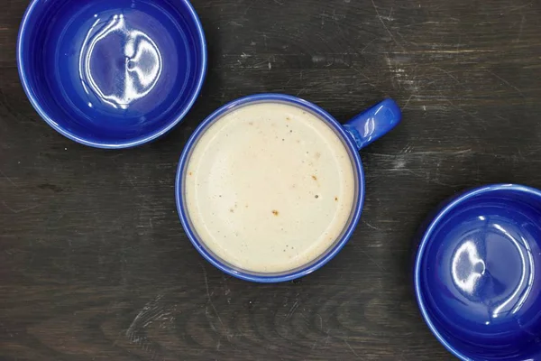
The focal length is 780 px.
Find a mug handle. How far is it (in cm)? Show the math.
Location: (373, 123)
Edges: (352, 136), (398, 107)
Size in the image = sqrt((398 - 352)**2 + (136 - 107)**2) = 54 px
Real size ~ 2.8 cm
Distance = focal length * real size / size in the image = 780 * 2.8 / 54 = 40.4 cm
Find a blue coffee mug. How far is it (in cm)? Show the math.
Location: (350, 141)
Edges: (191, 240), (397, 106)
Size in the image = sqrt((397 - 191)**2 + (240 - 106)**2) = 246 px
Real size ~ 12.3 cm
Distance = focal length * real size / size in the image = 780 * 12.3 / 246 = 39.0 cm
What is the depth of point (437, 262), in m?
0.415
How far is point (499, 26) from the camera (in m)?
0.423
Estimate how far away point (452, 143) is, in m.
0.423
